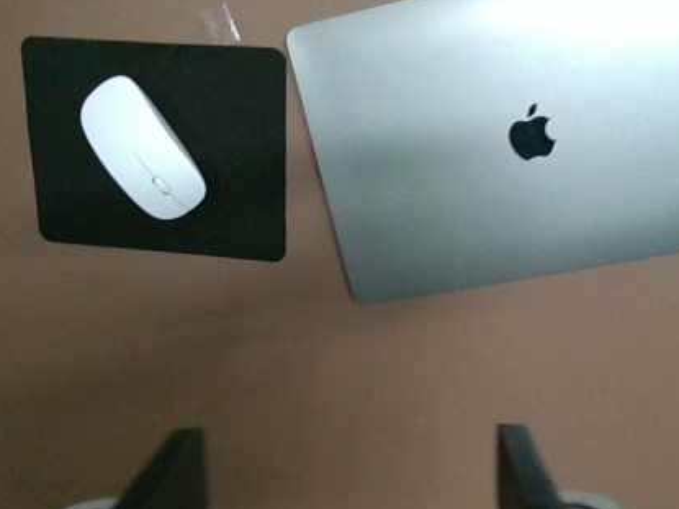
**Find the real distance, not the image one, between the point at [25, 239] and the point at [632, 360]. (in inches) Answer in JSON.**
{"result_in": 19.5}

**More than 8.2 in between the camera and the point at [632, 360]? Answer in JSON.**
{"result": true}

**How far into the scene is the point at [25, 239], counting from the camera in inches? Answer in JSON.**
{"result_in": 21.3}

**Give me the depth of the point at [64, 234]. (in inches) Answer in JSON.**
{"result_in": 21.0}

